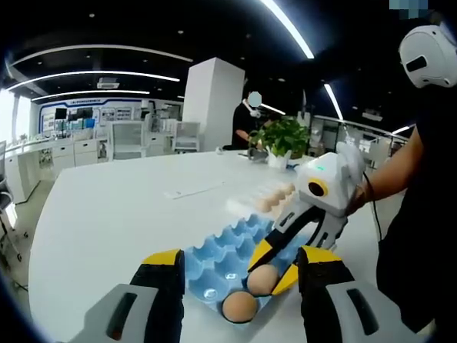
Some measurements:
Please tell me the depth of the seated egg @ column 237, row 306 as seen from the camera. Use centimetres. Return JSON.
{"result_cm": 13.1}

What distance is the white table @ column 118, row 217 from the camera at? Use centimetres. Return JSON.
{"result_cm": 32.5}

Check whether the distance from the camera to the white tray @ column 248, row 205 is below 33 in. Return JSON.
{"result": true}

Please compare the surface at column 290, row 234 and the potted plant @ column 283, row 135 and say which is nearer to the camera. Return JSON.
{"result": "surface at column 290, row 234"}

